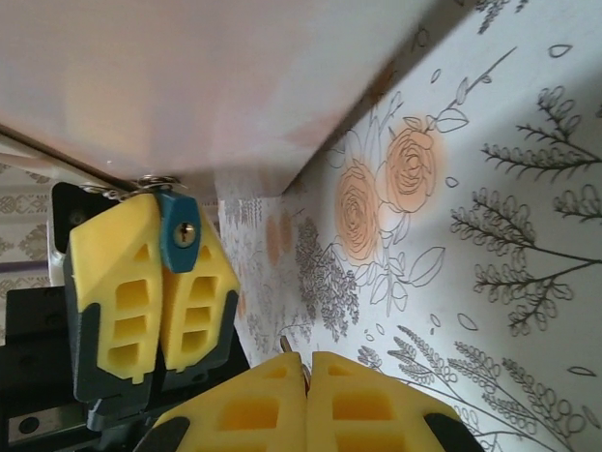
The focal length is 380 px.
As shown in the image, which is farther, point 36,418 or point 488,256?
point 36,418

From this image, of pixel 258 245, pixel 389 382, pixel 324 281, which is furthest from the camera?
pixel 258 245

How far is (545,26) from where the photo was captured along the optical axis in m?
0.073

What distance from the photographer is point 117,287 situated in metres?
0.124

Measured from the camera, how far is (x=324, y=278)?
0.193 metres

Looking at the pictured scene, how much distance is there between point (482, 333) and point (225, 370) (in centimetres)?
11.8

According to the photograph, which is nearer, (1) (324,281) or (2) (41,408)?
(2) (41,408)

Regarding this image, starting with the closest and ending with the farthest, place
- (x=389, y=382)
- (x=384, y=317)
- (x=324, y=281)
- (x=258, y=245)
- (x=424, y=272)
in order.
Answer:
(x=389, y=382)
(x=424, y=272)
(x=384, y=317)
(x=324, y=281)
(x=258, y=245)

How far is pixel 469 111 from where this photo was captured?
0.305ft

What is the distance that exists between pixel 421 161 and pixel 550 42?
0.147 ft

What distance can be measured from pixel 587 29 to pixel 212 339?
0.143 metres

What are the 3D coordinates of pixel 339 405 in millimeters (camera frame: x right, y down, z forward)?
(7, 34, 72)

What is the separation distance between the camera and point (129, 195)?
138 millimetres

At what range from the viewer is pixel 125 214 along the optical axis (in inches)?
4.96

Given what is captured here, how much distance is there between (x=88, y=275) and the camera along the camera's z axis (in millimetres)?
119

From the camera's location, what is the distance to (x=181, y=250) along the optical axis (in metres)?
0.123

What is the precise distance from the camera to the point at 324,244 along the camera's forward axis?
190 mm

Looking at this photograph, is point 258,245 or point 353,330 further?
point 258,245

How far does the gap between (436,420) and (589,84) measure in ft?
0.208

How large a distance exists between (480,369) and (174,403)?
0.121 metres

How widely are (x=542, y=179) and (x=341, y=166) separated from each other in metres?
0.097

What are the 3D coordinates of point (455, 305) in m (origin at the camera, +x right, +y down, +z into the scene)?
(0.042, 0.021, 0.101)

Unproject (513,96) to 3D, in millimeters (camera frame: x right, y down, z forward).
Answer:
(46, -28, 80)
